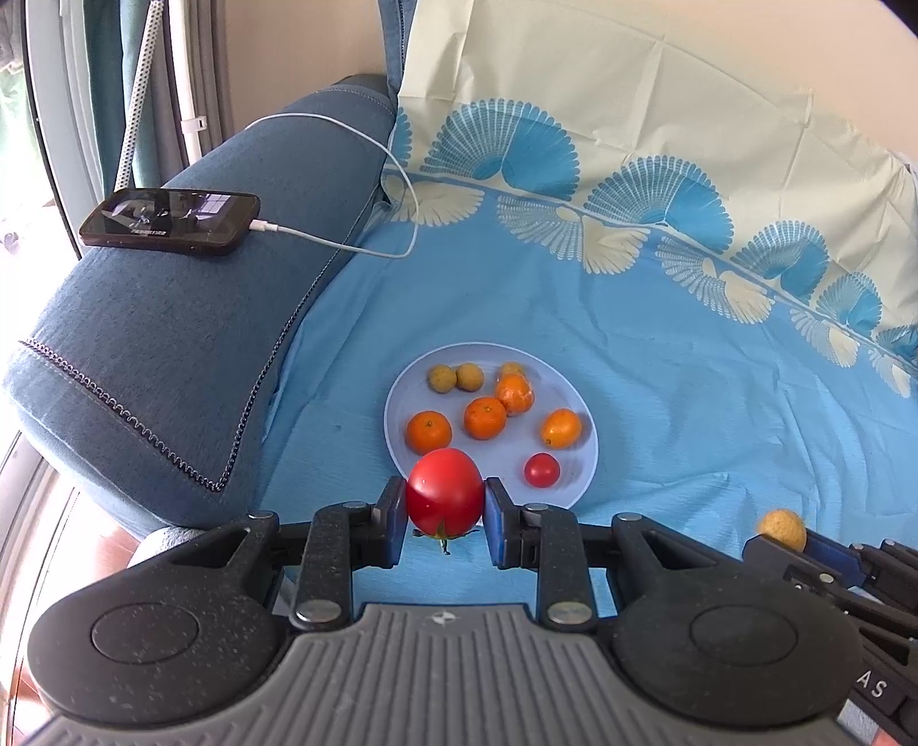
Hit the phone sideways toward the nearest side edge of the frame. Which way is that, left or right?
left
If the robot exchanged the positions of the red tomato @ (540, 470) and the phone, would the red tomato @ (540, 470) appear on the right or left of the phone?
left
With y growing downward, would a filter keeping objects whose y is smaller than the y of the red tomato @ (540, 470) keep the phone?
yes
